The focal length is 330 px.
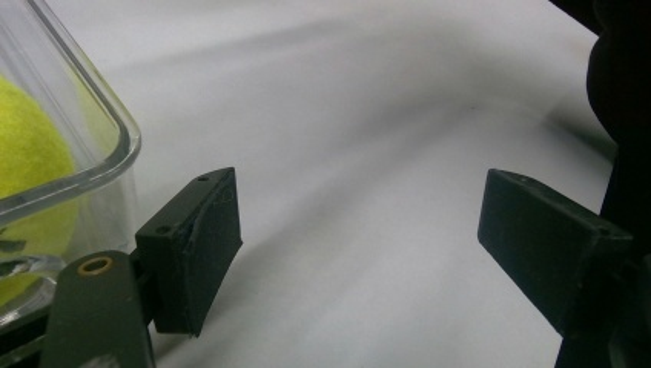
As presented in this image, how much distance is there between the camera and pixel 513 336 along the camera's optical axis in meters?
0.158

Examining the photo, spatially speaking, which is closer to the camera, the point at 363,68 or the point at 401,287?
the point at 401,287

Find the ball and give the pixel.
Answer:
[31,175]

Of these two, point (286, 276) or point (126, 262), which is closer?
point (126, 262)

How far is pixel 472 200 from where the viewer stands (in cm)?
20.0

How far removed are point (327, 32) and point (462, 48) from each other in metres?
0.141

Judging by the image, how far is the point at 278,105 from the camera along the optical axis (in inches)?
7.31

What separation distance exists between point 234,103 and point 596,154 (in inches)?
11.80

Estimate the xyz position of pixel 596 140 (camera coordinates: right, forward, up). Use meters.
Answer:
(0.242, 0.295, 0.039)

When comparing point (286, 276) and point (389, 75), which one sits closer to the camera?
point (286, 276)

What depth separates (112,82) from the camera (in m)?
0.156

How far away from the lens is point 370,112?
0.210m

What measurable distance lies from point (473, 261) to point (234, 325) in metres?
0.124

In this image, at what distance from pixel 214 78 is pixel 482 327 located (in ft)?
0.605

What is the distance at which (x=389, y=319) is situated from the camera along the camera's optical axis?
0.463 feet

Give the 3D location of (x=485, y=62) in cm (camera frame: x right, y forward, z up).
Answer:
(14.8, 30.6, 11.3)

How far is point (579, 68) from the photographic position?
0.375 metres

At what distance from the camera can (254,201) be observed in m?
0.149
